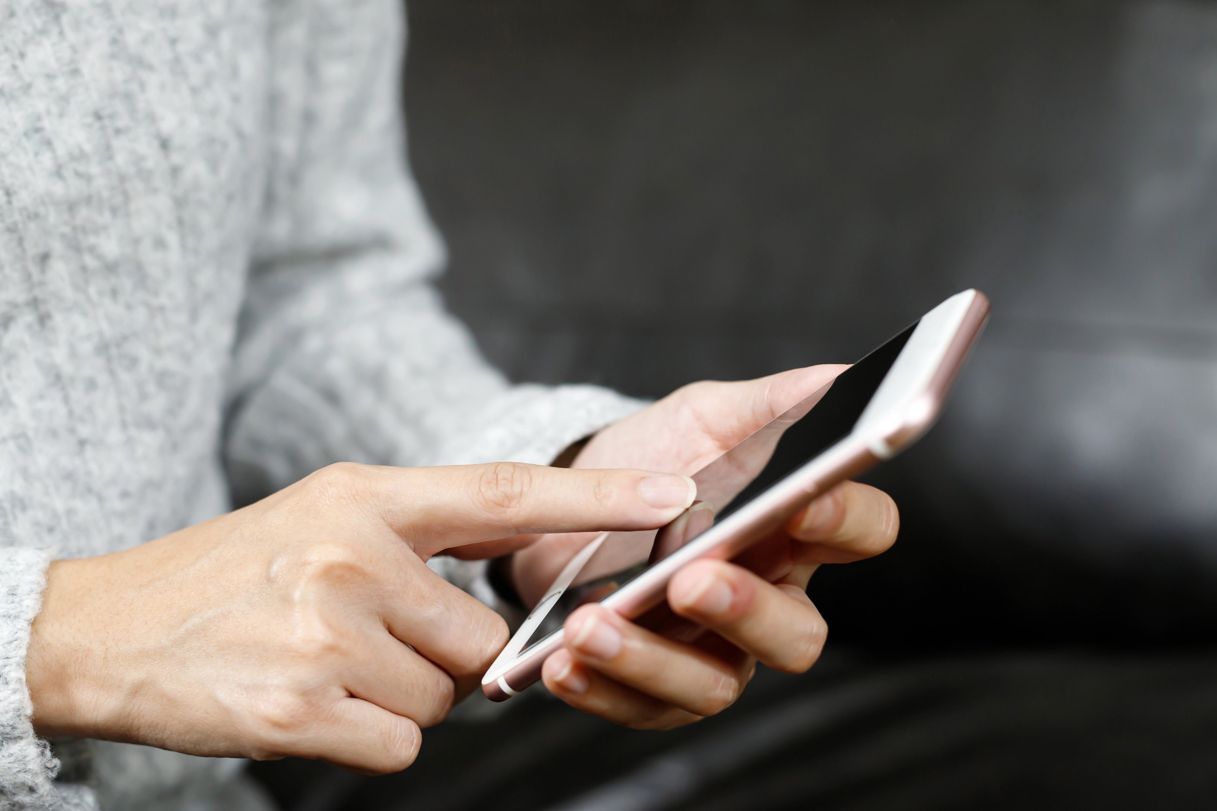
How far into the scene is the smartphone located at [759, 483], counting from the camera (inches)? The smartphone located at [759, 483] sits about 10.2 inches away.
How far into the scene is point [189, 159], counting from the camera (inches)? Point [189, 159] sits about 12.8 inches away.
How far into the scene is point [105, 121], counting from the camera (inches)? Point [105, 121] sits about 11.9 inches away.
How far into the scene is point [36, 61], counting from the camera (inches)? Point [36, 61] sits about 11.4 inches away.
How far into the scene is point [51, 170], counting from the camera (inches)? Point [51, 170] sits about 11.6 inches away.
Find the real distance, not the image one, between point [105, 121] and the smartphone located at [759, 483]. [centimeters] The distance is about 20.8 centimeters.
